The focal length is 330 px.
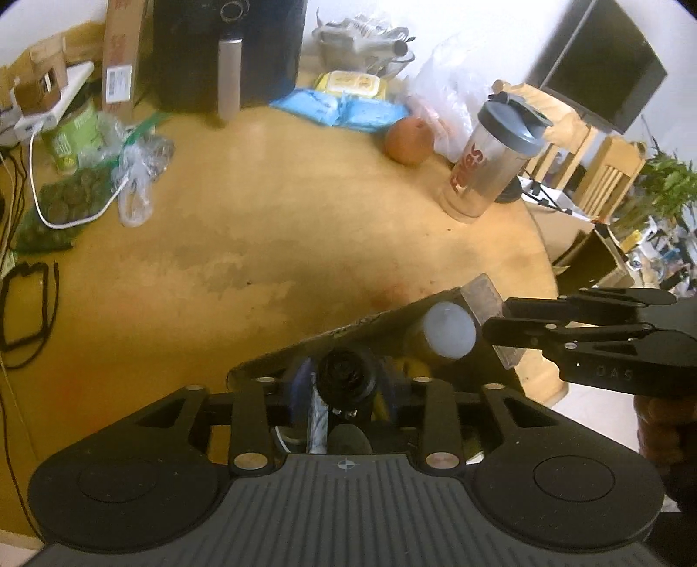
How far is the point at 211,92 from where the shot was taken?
16.58 inches

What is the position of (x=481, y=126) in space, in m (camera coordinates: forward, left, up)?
(0.336, -0.168, 0.203)

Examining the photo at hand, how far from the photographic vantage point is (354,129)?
0.51 metres

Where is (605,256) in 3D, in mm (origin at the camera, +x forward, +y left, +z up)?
(618, -654, 88)

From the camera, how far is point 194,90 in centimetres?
40.8

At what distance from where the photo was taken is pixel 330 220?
398mm

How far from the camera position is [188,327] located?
295mm

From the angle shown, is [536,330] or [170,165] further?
[170,165]

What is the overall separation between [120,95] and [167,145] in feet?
0.40

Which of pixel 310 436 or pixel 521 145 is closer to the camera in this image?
pixel 310 436

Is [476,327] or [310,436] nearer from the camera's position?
[310,436]

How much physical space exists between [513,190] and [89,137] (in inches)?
27.99

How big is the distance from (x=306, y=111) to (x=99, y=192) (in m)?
0.35

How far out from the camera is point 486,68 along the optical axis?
0.88 m

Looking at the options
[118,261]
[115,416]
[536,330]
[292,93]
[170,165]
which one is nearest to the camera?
[536,330]

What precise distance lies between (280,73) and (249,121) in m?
0.10

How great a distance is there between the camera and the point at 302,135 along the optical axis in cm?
47.2

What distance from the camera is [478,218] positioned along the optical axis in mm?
453

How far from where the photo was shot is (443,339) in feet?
0.91

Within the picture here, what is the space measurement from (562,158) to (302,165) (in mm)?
787

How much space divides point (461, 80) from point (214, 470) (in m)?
0.65

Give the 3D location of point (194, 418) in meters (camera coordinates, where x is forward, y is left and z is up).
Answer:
(0.078, 0.042, -0.035)

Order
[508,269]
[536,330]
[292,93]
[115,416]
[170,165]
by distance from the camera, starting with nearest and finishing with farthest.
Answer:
[536,330], [115,416], [170,165], [508,269], [292,93]
